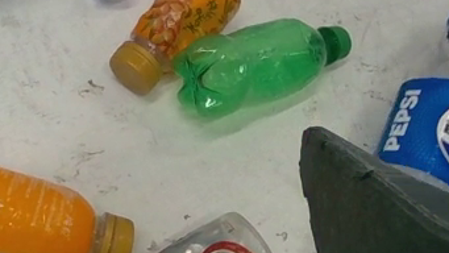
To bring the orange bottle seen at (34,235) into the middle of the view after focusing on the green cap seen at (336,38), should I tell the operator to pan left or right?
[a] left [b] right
a
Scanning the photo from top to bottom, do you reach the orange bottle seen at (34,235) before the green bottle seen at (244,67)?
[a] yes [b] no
b
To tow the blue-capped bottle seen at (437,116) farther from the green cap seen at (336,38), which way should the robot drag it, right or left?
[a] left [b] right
b
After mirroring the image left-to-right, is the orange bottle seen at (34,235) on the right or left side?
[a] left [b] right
b
